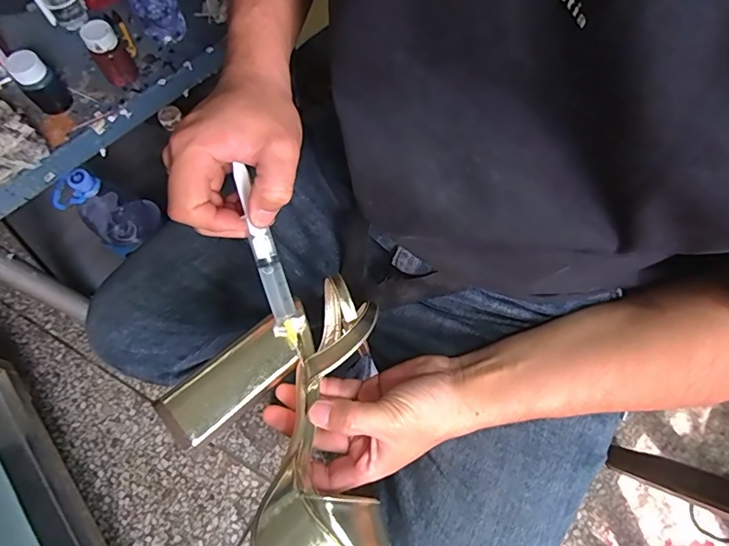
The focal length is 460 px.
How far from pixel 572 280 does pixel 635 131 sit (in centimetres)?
13.6

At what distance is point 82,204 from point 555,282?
69.2 centimetres

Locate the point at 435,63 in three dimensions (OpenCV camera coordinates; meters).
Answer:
(0.043, -0.124, 0.273)

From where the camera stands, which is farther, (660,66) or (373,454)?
(373,454)

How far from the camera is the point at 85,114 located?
23.81 inches

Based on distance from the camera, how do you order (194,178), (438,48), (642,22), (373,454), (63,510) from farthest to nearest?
1. (63,510)
2. (373,454)
3. (194,178)
4. (438,48)
5. (642,22)

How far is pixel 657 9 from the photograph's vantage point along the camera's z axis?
17.5 centimetres

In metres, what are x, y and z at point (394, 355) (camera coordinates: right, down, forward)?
(0.029, 0.079, 0.440)

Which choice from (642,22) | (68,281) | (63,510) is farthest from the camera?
(68,281)

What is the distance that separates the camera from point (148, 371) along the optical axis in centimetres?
55.2

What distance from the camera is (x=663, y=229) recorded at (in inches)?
9.85

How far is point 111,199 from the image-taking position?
73.1 centimetres

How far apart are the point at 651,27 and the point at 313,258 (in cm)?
33.3

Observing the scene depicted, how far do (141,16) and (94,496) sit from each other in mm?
835

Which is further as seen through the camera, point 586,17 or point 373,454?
point 373,454

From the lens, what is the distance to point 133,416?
0.94 metres

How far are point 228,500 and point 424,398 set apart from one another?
0.71 m

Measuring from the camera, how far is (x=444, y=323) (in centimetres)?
41.1

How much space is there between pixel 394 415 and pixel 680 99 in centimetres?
25.1

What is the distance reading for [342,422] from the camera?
322 millimetres

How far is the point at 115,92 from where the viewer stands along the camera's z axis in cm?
61.8

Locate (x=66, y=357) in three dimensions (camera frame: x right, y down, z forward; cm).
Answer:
(-62.0, 17.6, 98.7)

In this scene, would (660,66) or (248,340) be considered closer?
(660,66)
